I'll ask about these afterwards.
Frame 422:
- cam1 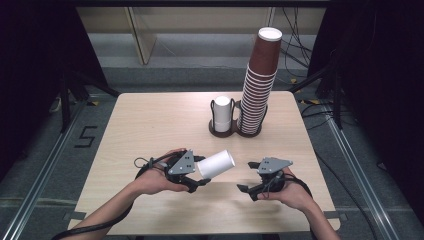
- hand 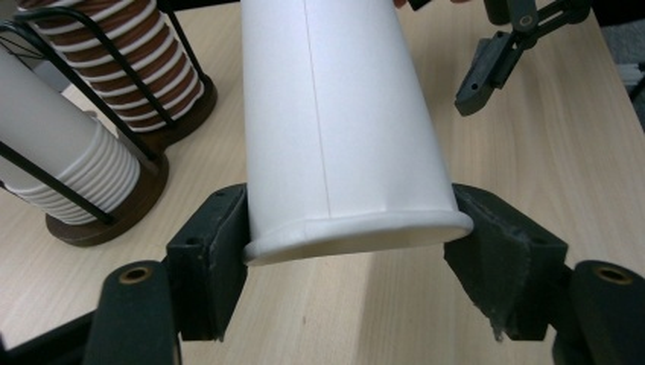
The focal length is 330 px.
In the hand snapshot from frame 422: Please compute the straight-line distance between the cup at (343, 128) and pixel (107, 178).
23.9 centimetres.
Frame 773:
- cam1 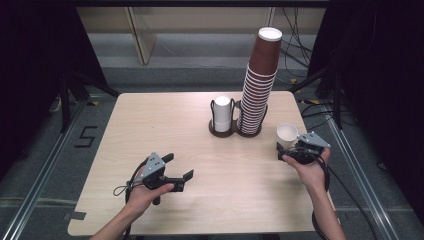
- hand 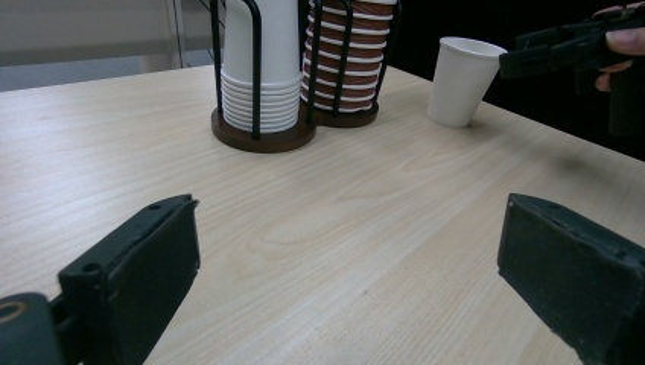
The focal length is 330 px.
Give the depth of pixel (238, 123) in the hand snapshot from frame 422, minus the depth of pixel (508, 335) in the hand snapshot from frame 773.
12.3 centimetres.
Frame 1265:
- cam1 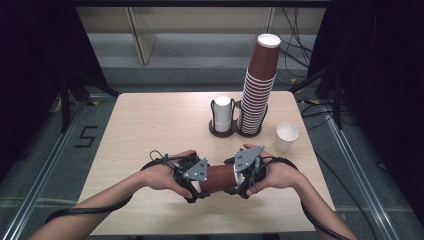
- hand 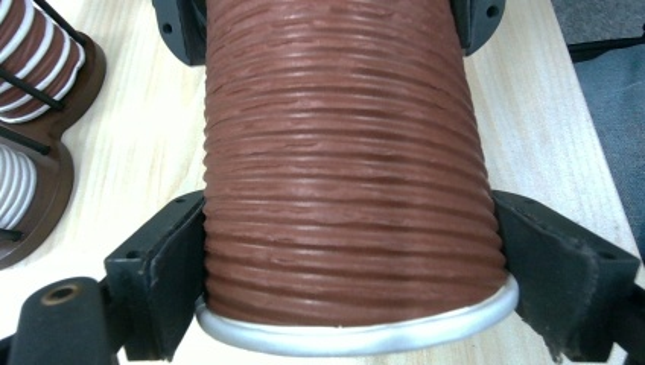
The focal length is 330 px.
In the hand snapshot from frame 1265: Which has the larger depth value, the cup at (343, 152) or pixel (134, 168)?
Pixel (134, 168).
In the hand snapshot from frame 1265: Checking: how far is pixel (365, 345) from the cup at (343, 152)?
3.1 centimetres.
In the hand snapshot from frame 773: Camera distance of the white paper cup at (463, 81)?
36.6 centimetres.
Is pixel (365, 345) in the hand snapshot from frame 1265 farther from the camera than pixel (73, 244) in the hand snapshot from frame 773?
No.
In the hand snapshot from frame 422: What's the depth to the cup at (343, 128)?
7.4 centimetres.
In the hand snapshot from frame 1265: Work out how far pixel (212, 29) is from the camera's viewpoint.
8.1 centimetres.
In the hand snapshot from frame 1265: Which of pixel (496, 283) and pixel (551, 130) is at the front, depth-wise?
Pixel (496, 283).
